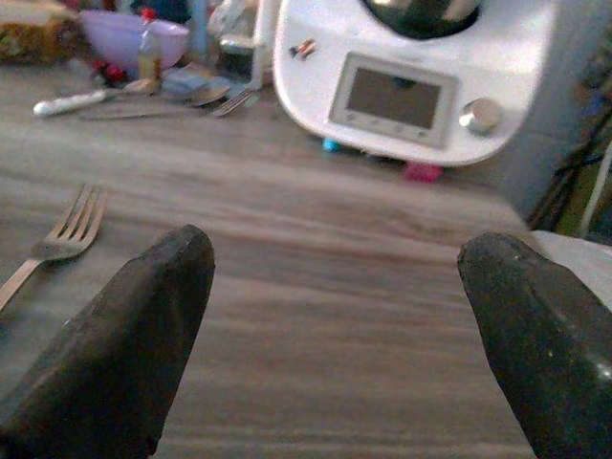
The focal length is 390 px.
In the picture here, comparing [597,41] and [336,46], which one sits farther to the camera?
[597,41]

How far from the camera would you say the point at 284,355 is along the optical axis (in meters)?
0.173

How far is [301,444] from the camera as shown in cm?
14.1

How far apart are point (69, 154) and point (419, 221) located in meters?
0.283

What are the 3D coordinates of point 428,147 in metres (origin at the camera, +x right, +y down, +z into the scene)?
(0.124, -0.078, 0.389)

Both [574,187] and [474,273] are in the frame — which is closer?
[474,273]

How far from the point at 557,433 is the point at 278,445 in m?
0.102

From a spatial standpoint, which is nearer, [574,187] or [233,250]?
[233,250]

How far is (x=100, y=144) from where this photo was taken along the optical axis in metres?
0.324

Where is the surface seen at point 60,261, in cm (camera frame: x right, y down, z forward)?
(-12.6, 1.9, 19.5)

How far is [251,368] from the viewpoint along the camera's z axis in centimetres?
16.4

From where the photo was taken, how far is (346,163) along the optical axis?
0.393 m

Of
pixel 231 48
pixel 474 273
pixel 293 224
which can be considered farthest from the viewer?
pixel 231 48

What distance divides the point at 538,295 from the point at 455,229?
261 mm

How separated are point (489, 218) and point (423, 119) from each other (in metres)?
0.123

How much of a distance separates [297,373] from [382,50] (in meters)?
0.368

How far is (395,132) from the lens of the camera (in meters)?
0.393

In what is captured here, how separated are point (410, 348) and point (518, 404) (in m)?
0.121

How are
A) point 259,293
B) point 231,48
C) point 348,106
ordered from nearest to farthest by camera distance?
point 259,293
point 348,106
point 231,48

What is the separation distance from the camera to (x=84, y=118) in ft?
1.201

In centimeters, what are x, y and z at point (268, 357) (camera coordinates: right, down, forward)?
(-1.7, 5.9, 17.1)

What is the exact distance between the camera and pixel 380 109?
0.399 m

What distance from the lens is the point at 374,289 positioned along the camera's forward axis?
22.6cm
